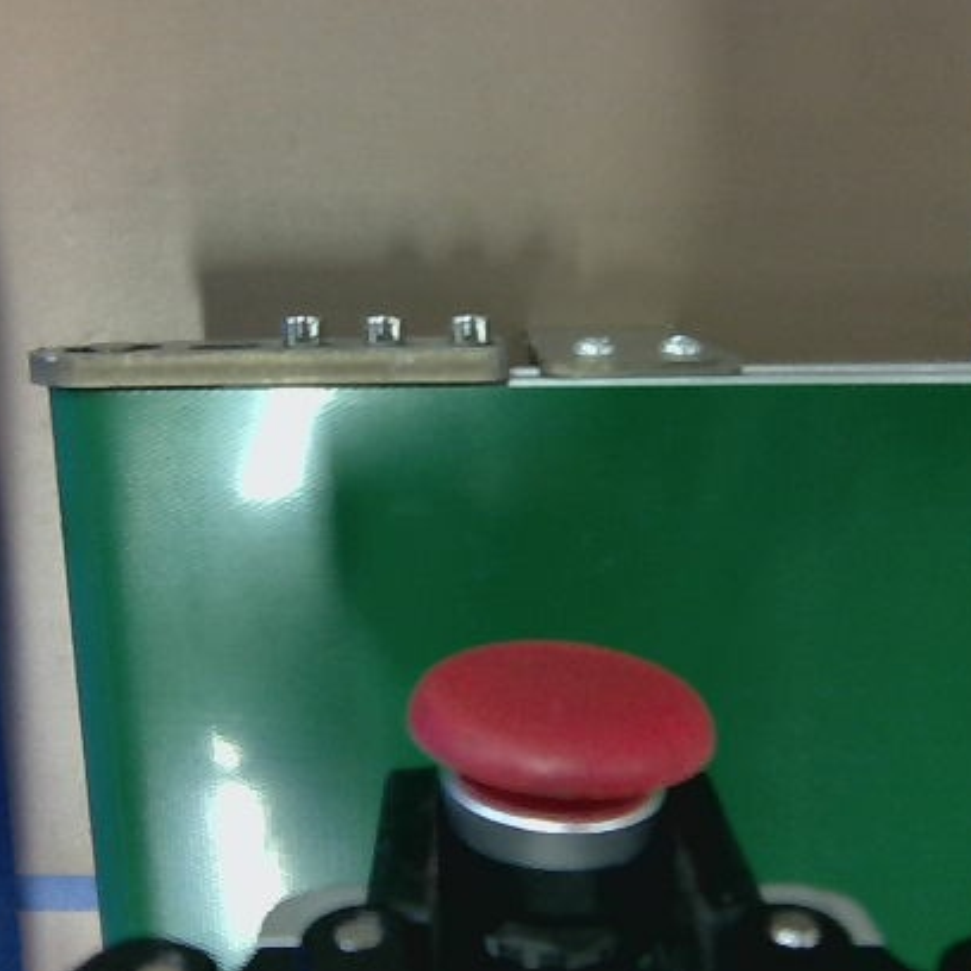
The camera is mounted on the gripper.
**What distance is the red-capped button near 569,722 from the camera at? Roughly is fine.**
~14 centimetres

